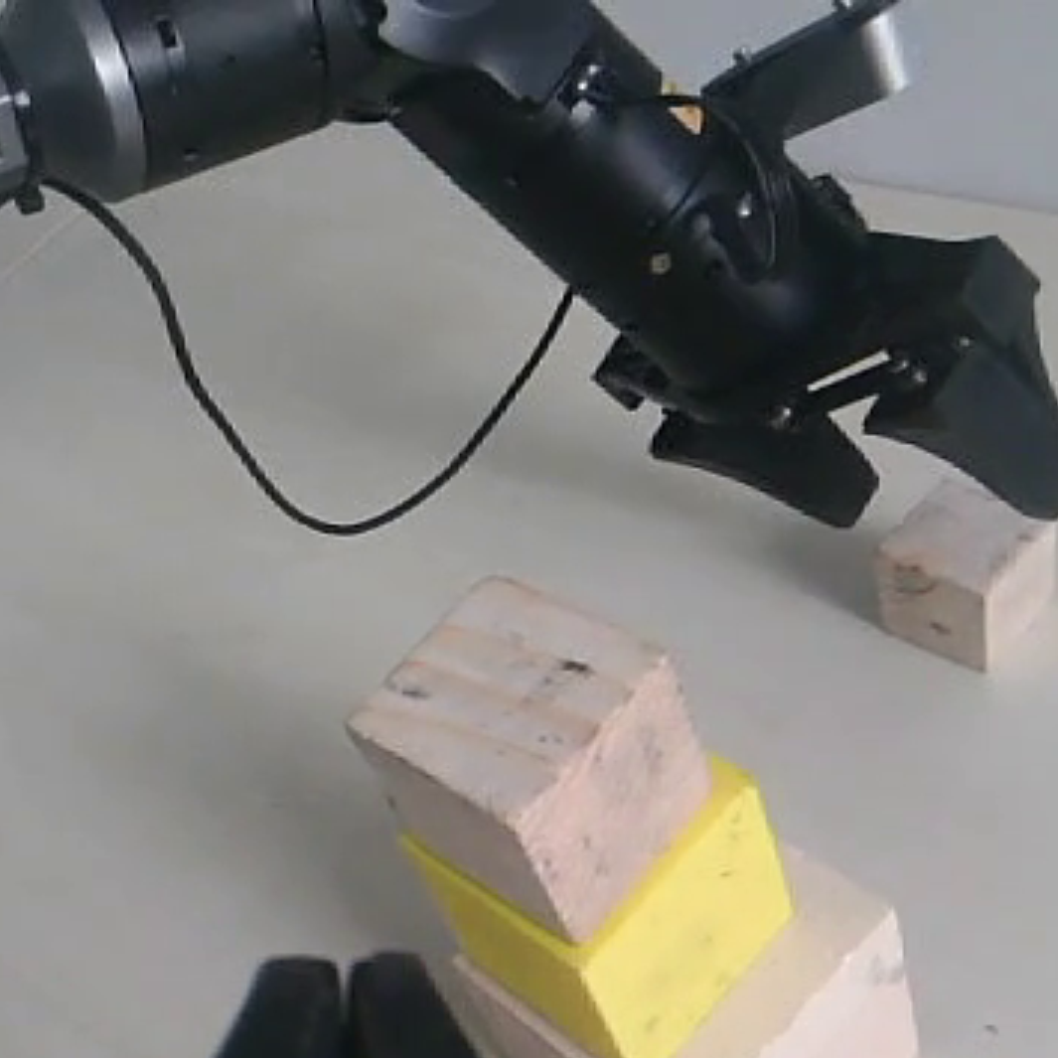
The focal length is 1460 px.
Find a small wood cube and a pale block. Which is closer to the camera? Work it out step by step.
Small wood cube: pixel (531, 746), depth ≈ 29.5 cm
Pale block: pixel (812, 1041), depth ≈ 36.4 cm
Compare the depths: 29.5 < 36.4
Answer: small wood cube
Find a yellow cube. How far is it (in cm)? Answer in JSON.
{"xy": [633, 990], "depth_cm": 33.2}
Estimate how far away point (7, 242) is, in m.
0.958
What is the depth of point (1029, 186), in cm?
62.9
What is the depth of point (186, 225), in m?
0.888
